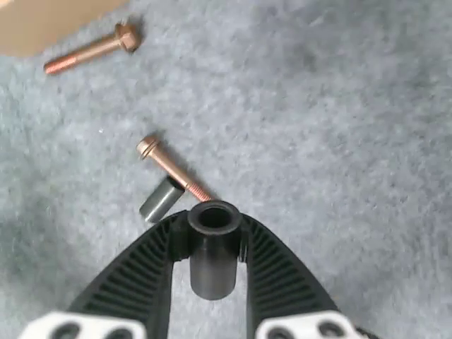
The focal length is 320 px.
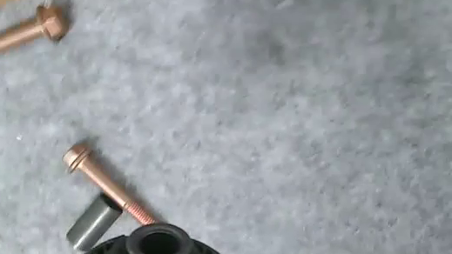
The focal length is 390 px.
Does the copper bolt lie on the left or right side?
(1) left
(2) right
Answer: 1
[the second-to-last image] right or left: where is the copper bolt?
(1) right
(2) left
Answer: 2
